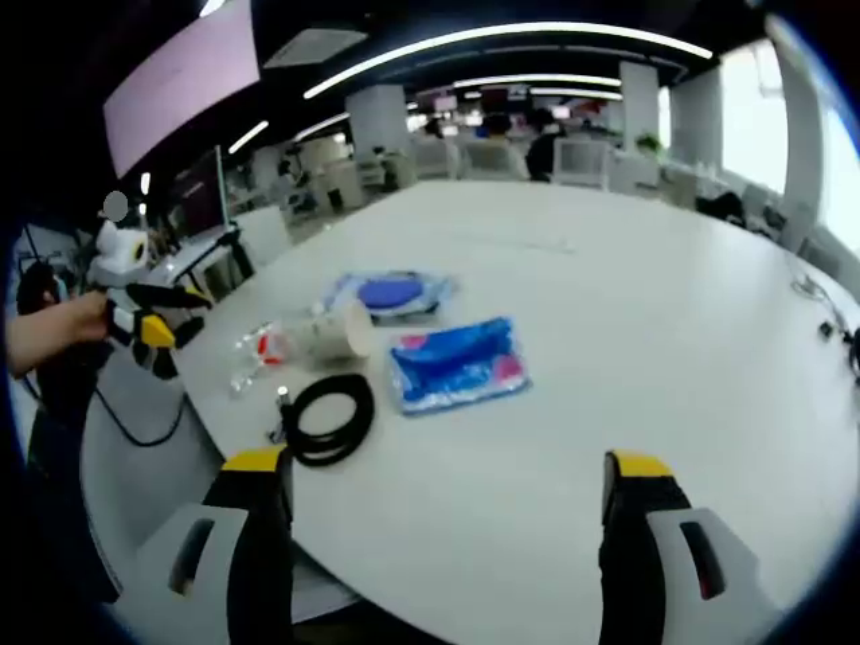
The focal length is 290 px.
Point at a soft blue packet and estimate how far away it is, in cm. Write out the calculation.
Pixel: (461, 366)
Opposite edges: (393, 378), (521, 353)
Apparent span = sqrt((521 - 393)^2 + (378 - 353)^2) = 130 px
Actual span: about 13.3 cm
Distance = focal length * actual span / apparent span = 290 * 13.3 / 130 = 29.7 cm
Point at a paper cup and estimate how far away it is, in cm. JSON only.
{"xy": [336, 335], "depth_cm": 29.2}
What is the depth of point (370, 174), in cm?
378.8
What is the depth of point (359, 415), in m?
0.26
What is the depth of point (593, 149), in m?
1.64
